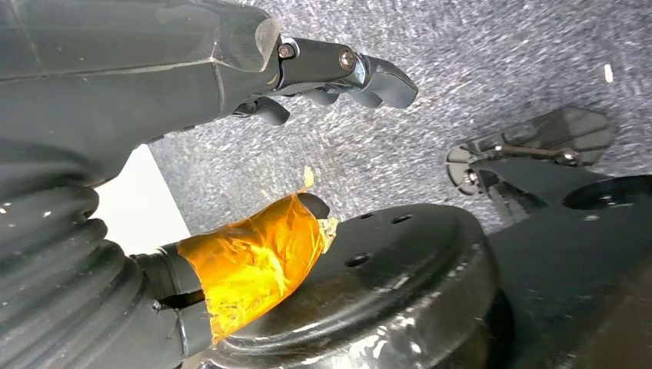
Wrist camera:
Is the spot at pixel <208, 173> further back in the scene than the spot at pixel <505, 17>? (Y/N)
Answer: Y
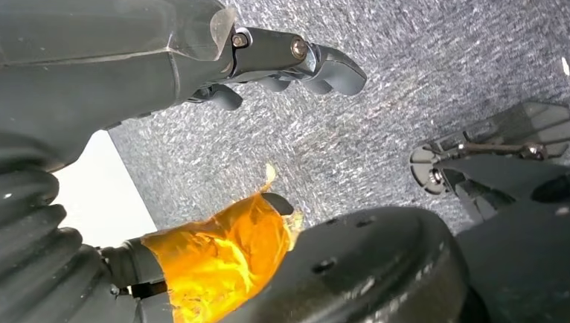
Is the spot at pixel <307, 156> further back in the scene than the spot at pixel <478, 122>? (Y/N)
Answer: Y
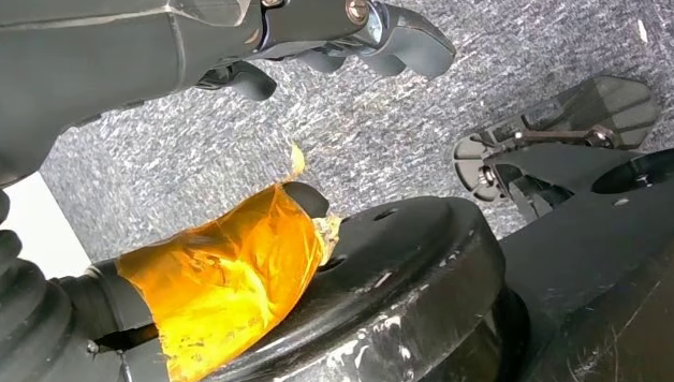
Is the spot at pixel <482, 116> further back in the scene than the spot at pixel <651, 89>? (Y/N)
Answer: Y
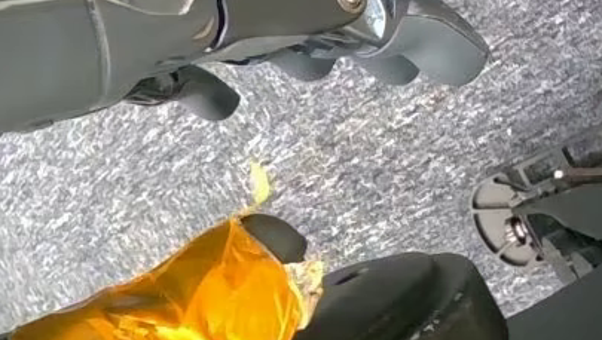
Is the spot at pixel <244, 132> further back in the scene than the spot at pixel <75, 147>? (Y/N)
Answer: N
